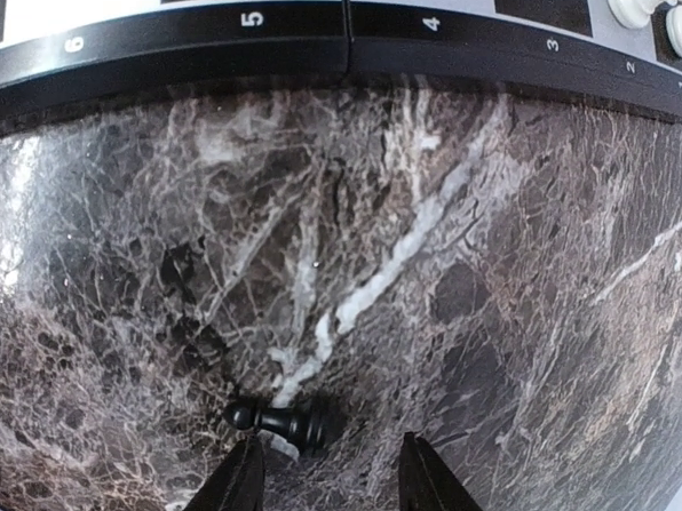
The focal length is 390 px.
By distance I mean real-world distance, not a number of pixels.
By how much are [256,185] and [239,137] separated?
0.42 inches

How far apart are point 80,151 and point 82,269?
0.03m

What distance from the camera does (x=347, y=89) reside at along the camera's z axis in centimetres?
8.0

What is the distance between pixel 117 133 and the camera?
7.0 centimetres

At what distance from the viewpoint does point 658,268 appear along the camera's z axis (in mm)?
121

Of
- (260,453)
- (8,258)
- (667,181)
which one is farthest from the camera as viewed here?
(667,181)

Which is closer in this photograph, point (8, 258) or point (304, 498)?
point (8, 258)

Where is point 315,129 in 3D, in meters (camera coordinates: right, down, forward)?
(-0.005, -0.027, 0.080)

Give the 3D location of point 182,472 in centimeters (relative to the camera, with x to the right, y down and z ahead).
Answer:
(-4.3, 6.0, 9.1)

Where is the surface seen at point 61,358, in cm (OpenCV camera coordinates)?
(-6.8, 2.5, 7.6)

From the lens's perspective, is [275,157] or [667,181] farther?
[667,181]

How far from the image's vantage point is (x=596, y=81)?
7.7cm

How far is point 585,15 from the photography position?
2.83 inches

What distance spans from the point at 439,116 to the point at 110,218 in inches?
3.04

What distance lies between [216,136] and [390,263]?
0.158ft

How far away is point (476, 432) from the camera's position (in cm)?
11.2

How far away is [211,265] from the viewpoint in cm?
8.1

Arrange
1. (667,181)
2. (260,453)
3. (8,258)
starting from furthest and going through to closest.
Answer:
(667,181)
(260,453)
(8,258)

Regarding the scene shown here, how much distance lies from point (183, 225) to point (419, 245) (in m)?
0.05

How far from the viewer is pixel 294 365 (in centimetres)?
9.1

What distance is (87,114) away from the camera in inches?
2.63

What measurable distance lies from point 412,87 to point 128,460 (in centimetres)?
12.0

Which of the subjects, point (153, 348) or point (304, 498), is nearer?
point (153, 348)
